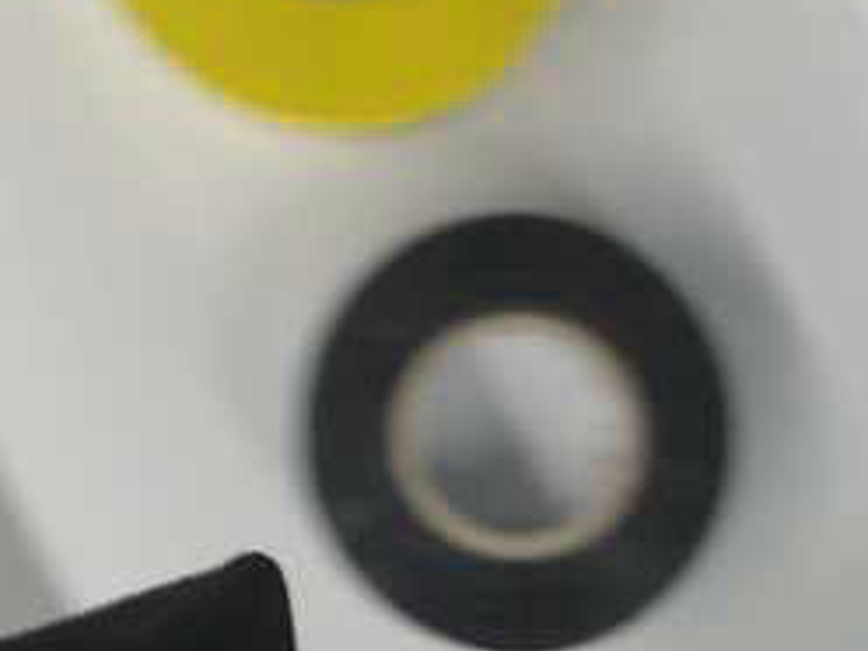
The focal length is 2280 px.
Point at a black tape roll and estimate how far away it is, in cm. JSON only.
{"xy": [491, 267], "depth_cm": 33.4}
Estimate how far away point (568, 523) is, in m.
0.346
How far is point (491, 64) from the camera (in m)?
0.333
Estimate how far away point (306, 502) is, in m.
0.334
